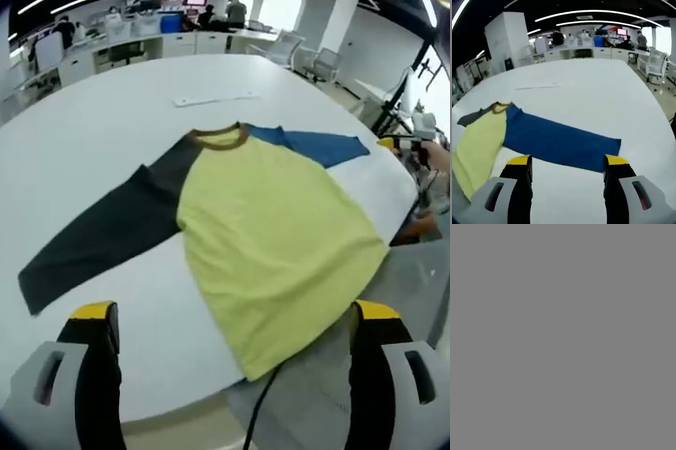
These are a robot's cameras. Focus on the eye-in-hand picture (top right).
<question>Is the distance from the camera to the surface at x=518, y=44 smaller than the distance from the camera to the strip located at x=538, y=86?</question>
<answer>no</answer>
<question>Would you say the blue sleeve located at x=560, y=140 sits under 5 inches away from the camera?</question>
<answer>no</answer>
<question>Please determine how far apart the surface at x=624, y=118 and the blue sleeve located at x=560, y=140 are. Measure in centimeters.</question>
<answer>about 19.3 centimeters</answer>
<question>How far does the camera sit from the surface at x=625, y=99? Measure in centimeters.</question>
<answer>about 31.9 centimeters</answer>
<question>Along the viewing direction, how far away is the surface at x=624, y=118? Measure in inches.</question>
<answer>about 10.0 inches</answer>
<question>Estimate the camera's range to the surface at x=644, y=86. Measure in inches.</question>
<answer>about 14.5 inches</answer>
